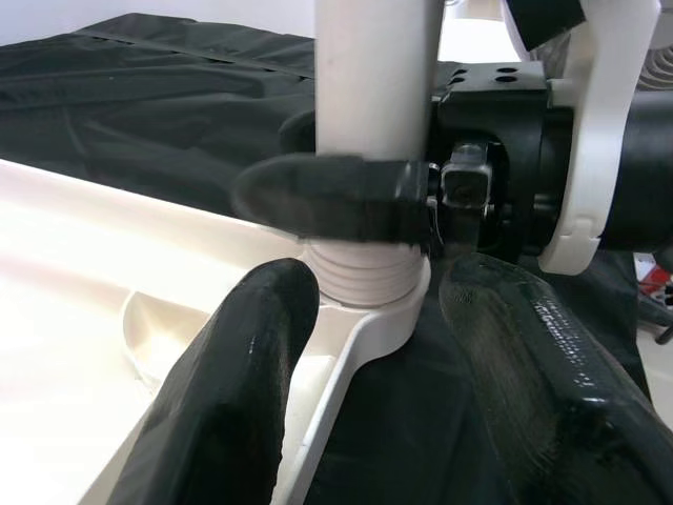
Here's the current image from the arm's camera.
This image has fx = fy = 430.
Guess how far the spot at pixel 444,201 is from the lens.
A. 10.3 centimeters
B. 6.1 centimeters
=> A
When you look at this photo, can you tell me which of the two, the spot at pixel 406,45 or the spot at pixel 207,354, is positioned farther away from the camera that took it?
A. the spot at pixel 207,354
B. the spot at pixel 406,45
=> B
Find the real distance, not the image one, between the spot at pixel 444,201 and the spot at pixel 207,354.
A. 6.6 centimeters
B. 13.3 centimeters
=> A
Find which of the spot at pixel 140,40 and the spot at pixel 257,76 lies farther from the camera.
A. the spot at pixel 140,40
B. the spot at pixel 257,76
=> A
How far off is the spot at pixel 140,40 from the spot at pixel 239,47?
A. 5.1 centimeters
B. 11.1 centimeters
=> B
What's nearer the camera in this picture, the spot at pixel 239,47 or the spot at pixel 300,297?
A. the spot at pixel 300,297
B. the spot at pixel 239,47
=> A
Tell me the distance between the spot at pixel 257,76 and the spot at pixel 300,297.
A. 53.9 centimeters
B. 160.8 centimeters
C. 93.1 centimeters
D. 31.2 centimeters
=> D
